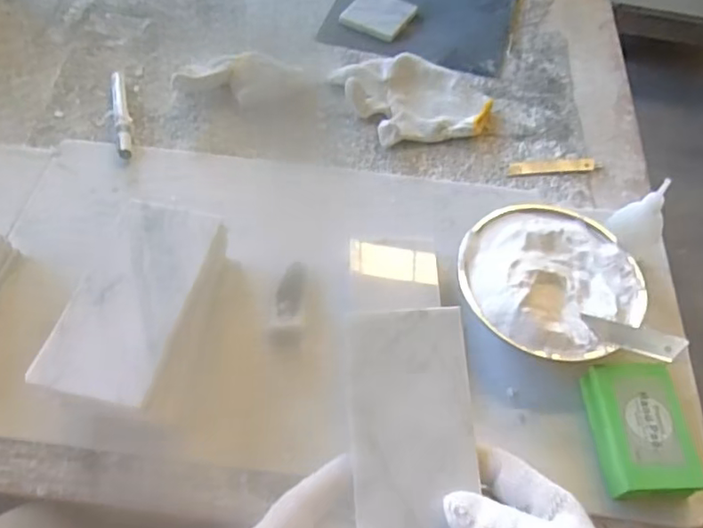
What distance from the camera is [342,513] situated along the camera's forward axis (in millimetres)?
358

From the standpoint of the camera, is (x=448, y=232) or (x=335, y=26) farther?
(x=335, y=26)

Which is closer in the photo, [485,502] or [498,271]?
[485,502]

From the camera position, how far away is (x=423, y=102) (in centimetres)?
65.6

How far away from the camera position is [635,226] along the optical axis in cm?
50.4

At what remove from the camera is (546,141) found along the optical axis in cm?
64.5

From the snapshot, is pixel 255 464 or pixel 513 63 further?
pixel 513 63

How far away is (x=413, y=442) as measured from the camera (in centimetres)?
37.1

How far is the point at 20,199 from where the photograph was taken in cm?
56.7

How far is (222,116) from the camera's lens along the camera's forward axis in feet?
2.150

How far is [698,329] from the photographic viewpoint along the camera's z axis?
1781mm

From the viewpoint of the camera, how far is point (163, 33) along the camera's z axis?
0.725 metres

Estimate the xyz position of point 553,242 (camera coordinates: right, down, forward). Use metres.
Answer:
(0.176, -0.019, 0.512)

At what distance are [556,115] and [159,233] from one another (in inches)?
18.37

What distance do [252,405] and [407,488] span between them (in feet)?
0.482

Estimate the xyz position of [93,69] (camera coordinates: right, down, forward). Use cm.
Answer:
(-30.1, -22.6, 68.1)

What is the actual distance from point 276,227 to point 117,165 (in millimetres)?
178

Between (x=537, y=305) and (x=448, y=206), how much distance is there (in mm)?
146

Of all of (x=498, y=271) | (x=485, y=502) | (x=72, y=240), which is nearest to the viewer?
(x=485, y=502)

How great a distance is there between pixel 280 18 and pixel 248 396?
1.671 ft

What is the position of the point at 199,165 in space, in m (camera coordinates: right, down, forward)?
(-0.155, -0.101, 0.597)

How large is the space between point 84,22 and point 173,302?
51.0 centimetres

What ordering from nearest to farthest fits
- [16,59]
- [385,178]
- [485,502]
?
[485,502] < [385,178] < [16,59]
